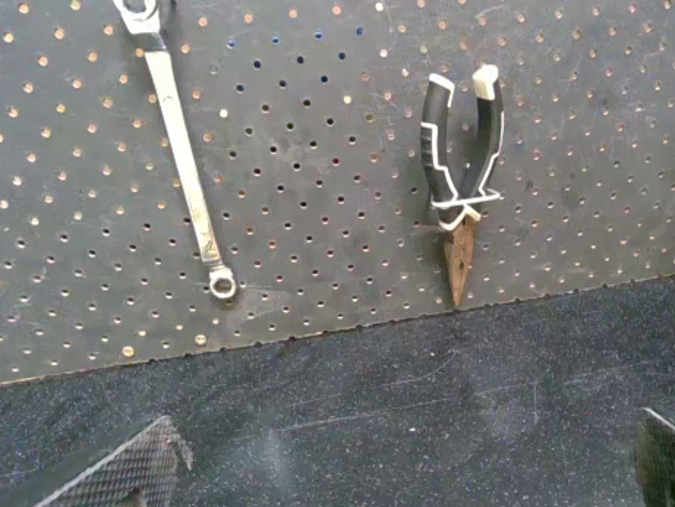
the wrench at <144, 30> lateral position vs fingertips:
left 5.7 in
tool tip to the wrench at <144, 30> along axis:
7.9 in
